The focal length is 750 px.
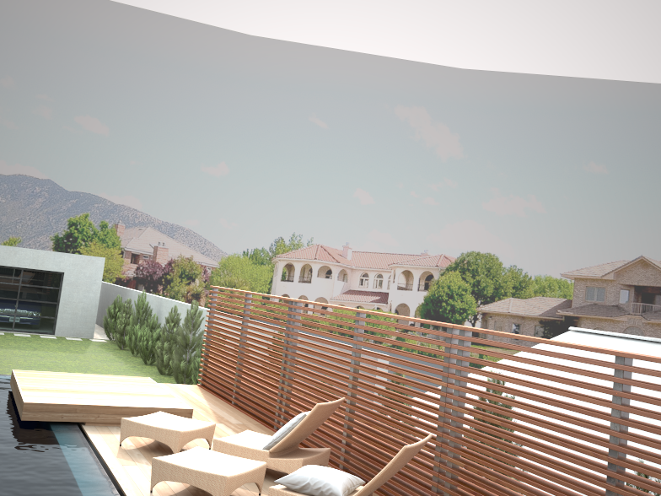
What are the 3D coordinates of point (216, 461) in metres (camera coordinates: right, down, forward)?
(-1.03, 1.92, 6.83)

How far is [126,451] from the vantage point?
7889mm

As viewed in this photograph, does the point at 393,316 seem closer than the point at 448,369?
No

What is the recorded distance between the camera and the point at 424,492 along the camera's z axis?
6952mm

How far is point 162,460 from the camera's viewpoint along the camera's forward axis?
21.5ft

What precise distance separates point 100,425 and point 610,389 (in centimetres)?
615

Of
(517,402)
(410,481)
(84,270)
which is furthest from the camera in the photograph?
(84,270)

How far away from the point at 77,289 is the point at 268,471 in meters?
19.3

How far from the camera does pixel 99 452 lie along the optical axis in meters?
7.72

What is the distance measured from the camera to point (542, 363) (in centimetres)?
561

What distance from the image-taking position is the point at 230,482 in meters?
6.35

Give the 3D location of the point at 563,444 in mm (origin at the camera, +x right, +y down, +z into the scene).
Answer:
(1631, 1375, 5335)

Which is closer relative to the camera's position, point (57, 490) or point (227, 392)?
point (57, 490)

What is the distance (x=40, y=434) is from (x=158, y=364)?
10.1m

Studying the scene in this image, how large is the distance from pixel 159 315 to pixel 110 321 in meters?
3.54

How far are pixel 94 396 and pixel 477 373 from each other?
5323 millimetres

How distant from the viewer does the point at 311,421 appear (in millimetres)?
7419

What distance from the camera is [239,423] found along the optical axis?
33.2 feet

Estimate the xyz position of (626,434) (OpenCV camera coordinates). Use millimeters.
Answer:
(1901, 1193, 4906)

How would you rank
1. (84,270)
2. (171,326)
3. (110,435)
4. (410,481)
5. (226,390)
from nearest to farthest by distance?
1. (410,481)
2. (110,435)
3. (226,390)
4. (171,326)
5. (84,270)

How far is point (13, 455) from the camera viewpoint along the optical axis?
723 cm

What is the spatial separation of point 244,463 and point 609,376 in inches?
133

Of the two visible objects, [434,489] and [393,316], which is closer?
[434,489]
